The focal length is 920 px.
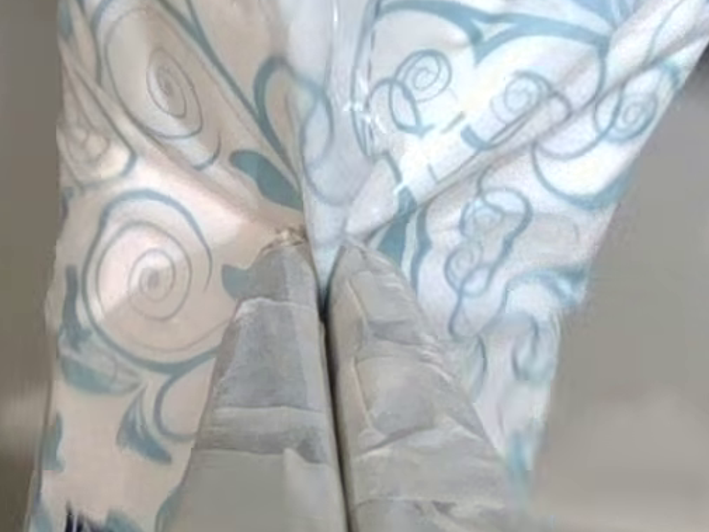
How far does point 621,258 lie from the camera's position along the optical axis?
0.479 m

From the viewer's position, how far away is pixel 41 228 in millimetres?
435

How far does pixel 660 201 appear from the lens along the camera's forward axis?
1.568ft

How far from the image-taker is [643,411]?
0.489m

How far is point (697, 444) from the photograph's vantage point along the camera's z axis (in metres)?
0.493

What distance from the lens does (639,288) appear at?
48.1 cm

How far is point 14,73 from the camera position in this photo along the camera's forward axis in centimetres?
43.0

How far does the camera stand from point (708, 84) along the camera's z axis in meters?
0.473

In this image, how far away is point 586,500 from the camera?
491mm
